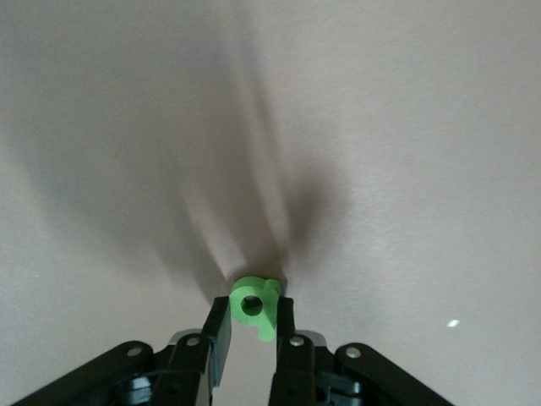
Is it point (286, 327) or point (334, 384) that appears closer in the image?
point (334, 384)

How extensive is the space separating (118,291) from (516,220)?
189 mm

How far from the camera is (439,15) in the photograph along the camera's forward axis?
0.377 feet

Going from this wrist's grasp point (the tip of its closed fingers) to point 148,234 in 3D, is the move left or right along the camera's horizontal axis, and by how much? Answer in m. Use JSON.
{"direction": "left", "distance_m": 0.047}

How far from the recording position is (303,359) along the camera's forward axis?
0.351 ft

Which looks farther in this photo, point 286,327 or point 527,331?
point 527,331

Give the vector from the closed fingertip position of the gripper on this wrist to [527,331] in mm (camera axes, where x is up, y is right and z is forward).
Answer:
(-3, 142, 5)

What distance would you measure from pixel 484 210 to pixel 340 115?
78mm

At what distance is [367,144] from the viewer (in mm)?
133

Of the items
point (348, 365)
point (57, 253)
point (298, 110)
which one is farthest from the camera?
point (57, 253)

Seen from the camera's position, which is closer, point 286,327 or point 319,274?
point 286,327

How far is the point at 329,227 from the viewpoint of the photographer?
0.15 m

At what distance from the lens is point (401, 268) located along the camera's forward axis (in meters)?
0.15

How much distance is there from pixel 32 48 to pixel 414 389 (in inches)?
6.77

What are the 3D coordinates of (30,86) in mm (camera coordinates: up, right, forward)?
(46, -93, 125)

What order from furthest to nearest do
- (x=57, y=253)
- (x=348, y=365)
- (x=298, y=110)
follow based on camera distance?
(x=57, y=253) → (x=298, y=110) → (x=348, y=365)

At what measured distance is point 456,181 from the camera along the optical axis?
0.14 m

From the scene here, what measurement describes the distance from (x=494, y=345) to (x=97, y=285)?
207 mm

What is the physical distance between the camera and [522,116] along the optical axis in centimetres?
12.8

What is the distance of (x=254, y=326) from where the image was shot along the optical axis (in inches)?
6.63

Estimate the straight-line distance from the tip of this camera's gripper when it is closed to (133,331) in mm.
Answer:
63

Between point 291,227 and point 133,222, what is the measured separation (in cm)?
7.1

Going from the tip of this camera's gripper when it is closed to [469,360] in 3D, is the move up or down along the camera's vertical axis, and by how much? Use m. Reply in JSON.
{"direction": "down", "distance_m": 0.022}

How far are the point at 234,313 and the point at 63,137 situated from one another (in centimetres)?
10.6

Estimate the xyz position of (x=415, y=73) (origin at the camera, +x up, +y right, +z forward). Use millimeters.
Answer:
(50, 53, 122)

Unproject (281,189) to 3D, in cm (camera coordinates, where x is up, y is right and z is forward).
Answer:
(0.7, 0.3, 14.0)

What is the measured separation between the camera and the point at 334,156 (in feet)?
0.44
